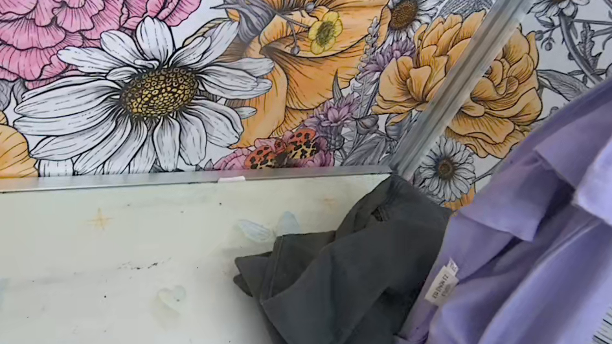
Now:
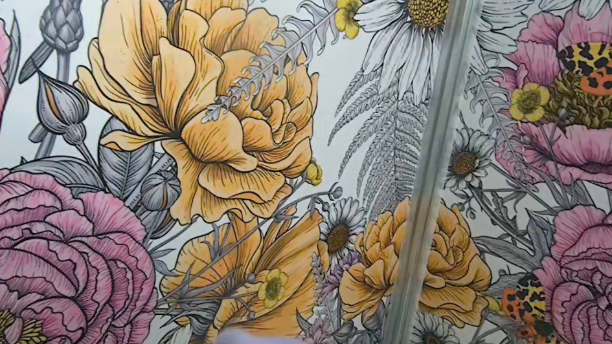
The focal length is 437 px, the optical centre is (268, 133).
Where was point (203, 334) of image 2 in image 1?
[247, 43]
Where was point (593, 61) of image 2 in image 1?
out of view
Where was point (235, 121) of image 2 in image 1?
out of view
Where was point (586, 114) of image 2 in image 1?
out of view
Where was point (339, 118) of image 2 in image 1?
out of view
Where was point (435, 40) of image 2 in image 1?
out of view
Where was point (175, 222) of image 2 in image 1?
out of view
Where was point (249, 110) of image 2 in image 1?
out of view
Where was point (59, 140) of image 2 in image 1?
out of view
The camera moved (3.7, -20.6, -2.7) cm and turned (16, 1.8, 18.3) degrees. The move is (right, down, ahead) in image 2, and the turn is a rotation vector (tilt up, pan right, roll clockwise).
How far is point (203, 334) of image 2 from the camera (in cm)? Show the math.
In image 1: (247, 43)
Lens distortion: small, but non-square pixels can throw off triangulation
Depth by eye ≈ 63.8 cm
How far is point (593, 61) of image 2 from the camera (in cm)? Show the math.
In image 1: out of view, so can't triangulate
Depth by eye ≈ 62.4 cm
